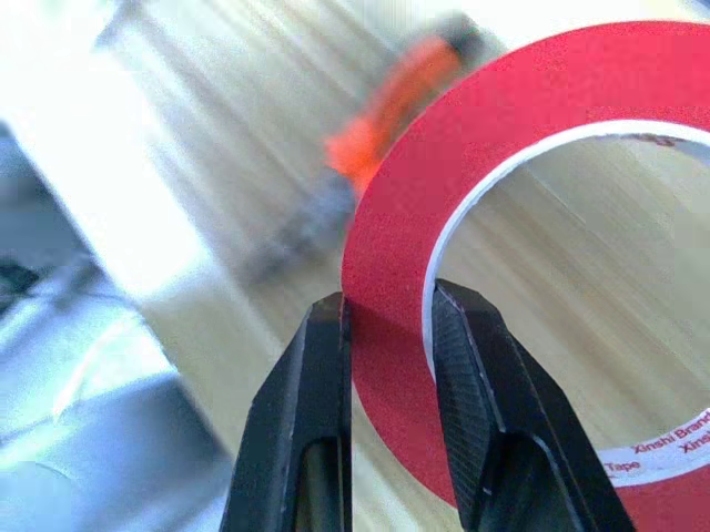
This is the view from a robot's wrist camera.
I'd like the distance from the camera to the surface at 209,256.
Approx. 0.214 m
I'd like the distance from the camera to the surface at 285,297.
Approx. 0.201 m
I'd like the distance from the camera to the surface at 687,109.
Approx. 0.087 m
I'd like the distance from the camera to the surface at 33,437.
Approx. 0.231 m
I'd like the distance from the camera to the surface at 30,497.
Approx. 0.216 m
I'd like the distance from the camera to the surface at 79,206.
Approx. 0.236 m
